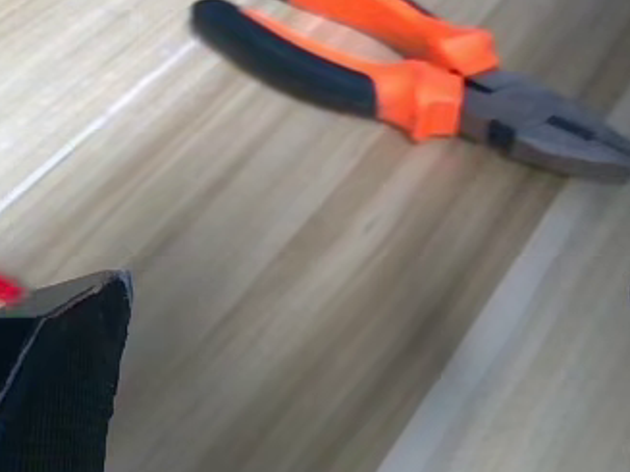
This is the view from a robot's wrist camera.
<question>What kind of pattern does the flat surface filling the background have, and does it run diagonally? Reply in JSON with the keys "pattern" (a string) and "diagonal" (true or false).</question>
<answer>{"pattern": "wood grain", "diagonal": true}</answer>
<question>Is pixel <511, 60> located more distant from the camera compared to pixel <33, 268>? Reply YES or NO.</question>
<answer>YES</answer>
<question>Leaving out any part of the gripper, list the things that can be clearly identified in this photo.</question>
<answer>Pliers, wood-grain surface</answer>
<question>Can you estimate how far pixel <245, 29> is from pixel <553, 108>?</question>
<answer>105 mm</answer>
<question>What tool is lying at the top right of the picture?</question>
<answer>A pair of pliers</answer>
<question>Looking at this photo, what's the depth of the orange-and-black-handled pliers near <415, 74>?</question>
<answer>238 mm</answer>
